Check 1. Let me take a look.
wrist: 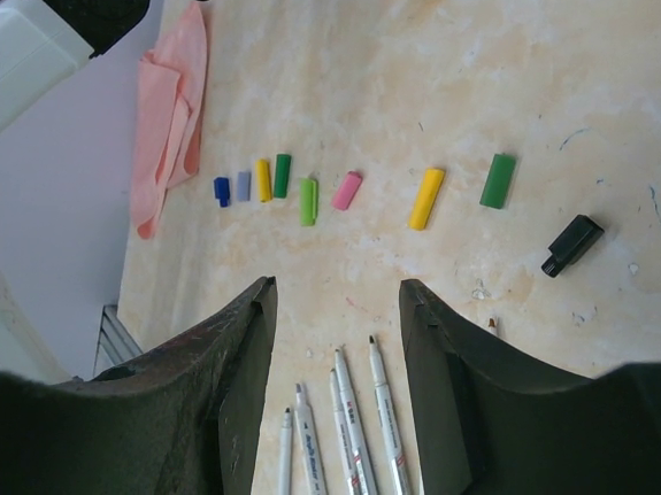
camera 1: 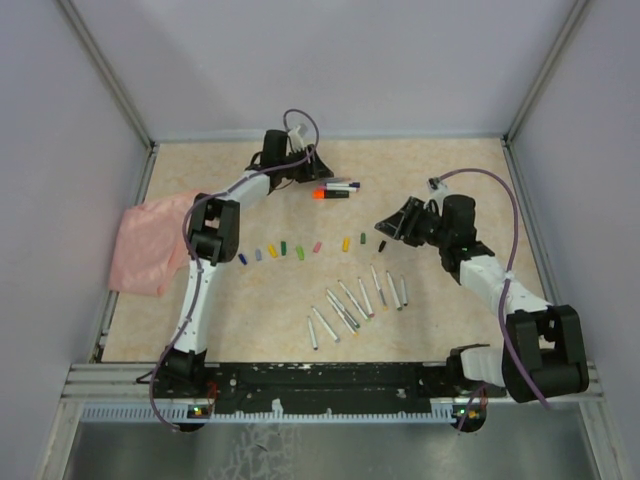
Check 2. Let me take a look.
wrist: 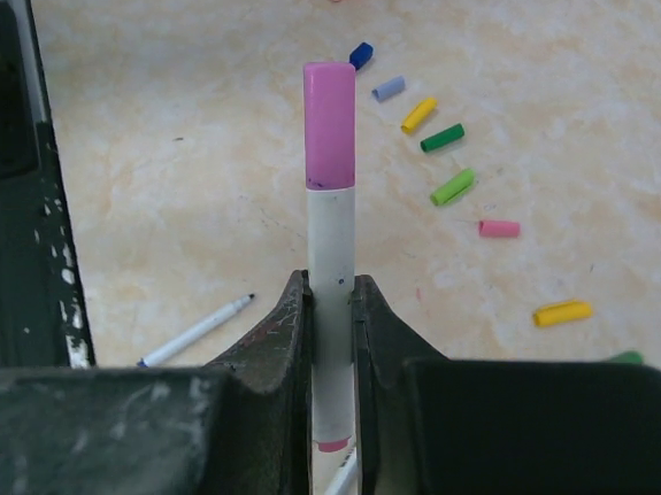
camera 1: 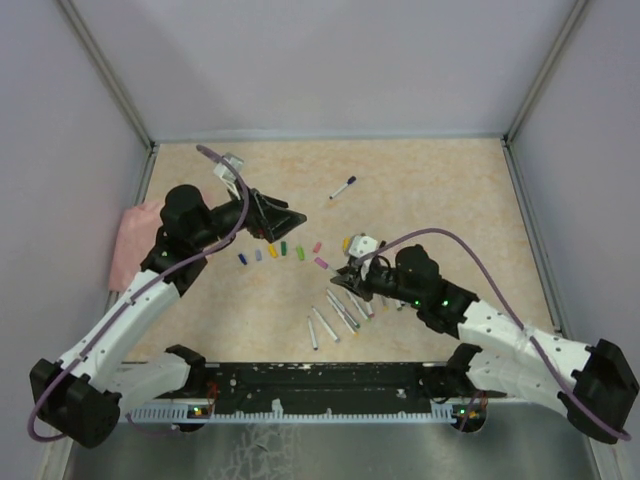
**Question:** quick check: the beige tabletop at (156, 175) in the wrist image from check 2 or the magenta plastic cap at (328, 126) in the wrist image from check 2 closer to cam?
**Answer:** magenta plastic cap

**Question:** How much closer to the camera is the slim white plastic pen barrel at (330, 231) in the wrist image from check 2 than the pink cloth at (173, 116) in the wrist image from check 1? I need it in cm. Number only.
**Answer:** 51.1

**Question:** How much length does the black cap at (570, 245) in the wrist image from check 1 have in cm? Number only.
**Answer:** 3.4

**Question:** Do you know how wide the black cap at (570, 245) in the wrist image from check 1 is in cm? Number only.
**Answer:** 1.4

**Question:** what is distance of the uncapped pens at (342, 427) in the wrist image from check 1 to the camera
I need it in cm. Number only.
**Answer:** 33.3

